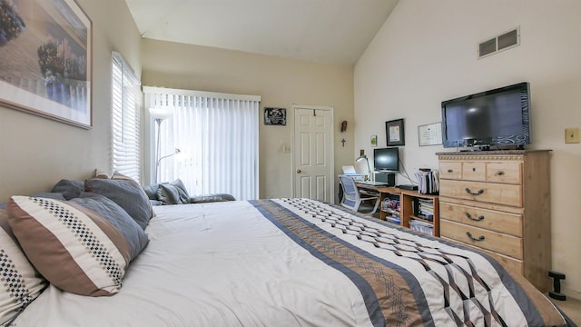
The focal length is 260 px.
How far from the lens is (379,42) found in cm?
421

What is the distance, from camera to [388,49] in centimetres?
403

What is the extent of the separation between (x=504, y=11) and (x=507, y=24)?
142 millimetres

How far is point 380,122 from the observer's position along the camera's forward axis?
13.8ft

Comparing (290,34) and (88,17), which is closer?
(88,17)

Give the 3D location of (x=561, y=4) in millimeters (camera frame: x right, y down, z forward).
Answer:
(2184, -1277, 2092)

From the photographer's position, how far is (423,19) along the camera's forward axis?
11.1 feet

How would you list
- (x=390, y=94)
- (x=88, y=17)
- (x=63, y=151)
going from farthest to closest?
1. (x=390, y=94)
2. (x=88, y=17)
3. (x=63, y=151)

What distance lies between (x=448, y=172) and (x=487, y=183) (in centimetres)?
39

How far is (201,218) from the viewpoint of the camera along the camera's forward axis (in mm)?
1857

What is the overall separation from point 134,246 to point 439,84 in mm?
3512

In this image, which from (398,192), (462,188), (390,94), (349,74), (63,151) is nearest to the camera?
(63,151)

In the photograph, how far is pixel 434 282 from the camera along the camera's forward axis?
940 millimetres

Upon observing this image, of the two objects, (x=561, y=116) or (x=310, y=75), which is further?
(x=310, y=75)

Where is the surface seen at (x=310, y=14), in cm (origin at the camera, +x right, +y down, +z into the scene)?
(28, -214, 375)

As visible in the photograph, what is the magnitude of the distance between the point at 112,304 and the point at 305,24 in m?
4.09

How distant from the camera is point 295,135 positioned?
449 centimetres

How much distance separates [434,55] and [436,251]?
9.78ft

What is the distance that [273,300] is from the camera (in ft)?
2.62

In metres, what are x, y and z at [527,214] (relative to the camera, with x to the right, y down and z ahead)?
(1.85, 0.40, 2.02)

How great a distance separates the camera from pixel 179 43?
387 centimetres

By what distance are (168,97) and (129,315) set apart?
3.62 metres

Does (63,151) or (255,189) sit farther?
(255,189)
